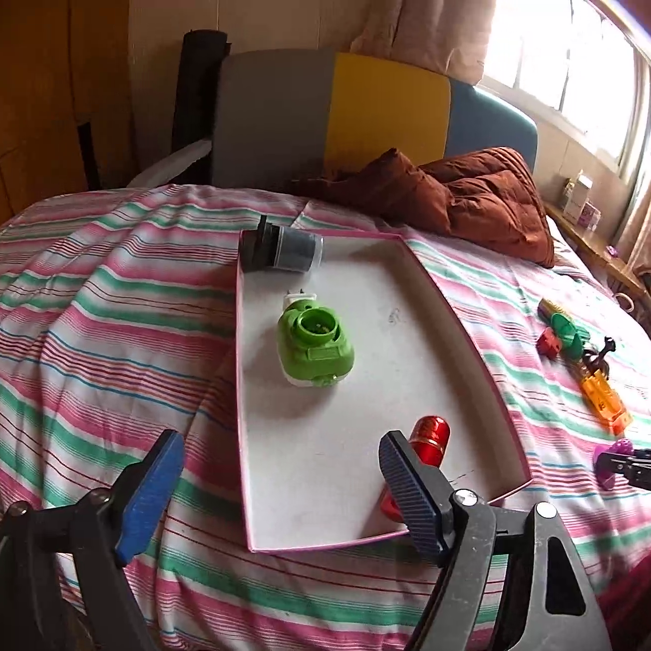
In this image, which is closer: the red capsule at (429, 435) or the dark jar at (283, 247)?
red capsule

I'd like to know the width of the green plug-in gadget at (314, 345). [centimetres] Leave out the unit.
4.9

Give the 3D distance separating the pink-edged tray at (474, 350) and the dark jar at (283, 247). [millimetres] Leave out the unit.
195

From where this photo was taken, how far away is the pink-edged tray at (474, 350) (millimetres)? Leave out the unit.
219

